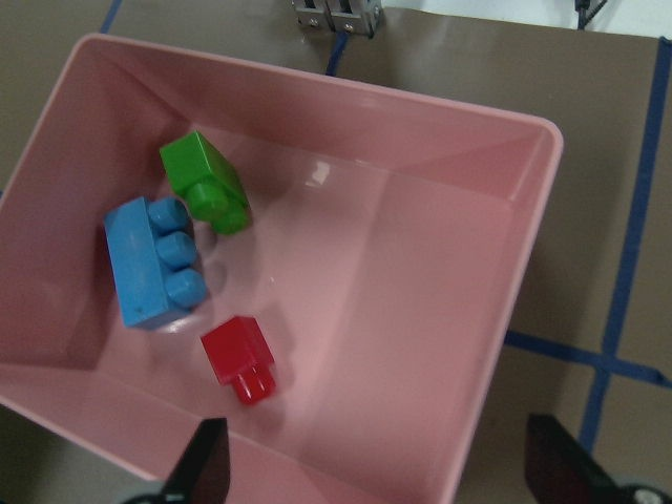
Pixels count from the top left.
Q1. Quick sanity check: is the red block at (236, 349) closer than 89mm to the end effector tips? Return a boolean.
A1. false

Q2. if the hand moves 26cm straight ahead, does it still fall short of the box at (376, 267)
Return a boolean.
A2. false

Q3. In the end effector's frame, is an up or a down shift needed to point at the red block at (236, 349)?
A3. It's down in the gripper's frame.

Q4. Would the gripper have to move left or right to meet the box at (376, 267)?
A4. Easy: right.

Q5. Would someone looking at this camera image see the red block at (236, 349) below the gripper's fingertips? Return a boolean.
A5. False.

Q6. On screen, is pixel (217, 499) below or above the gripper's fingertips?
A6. In the picture, pixel (217, 499) is below the gripper's fingertips.

